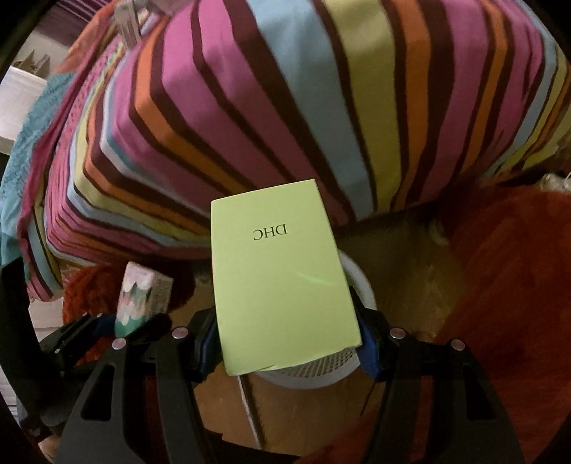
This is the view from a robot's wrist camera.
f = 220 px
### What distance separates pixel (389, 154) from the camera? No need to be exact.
17 centimetres.

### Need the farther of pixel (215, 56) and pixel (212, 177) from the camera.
Pixel (212, 177).

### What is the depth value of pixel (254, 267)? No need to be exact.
9 centimetres.

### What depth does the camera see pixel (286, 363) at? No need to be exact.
7 centimetres.

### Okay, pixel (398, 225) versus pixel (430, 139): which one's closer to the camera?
Pixel (430, 139).

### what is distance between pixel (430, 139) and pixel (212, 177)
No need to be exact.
20 centimetres.

